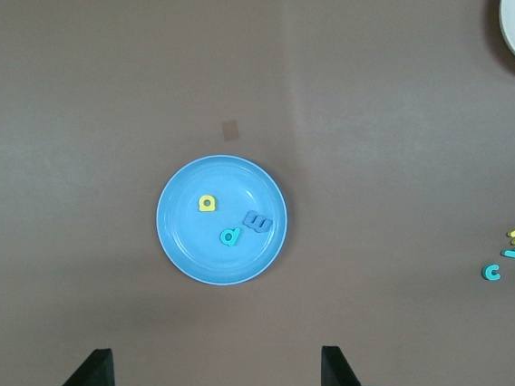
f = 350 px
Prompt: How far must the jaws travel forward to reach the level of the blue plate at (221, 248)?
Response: 39.1 centimetres

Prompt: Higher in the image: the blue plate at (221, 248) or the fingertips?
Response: the blue plate at (221, 248)

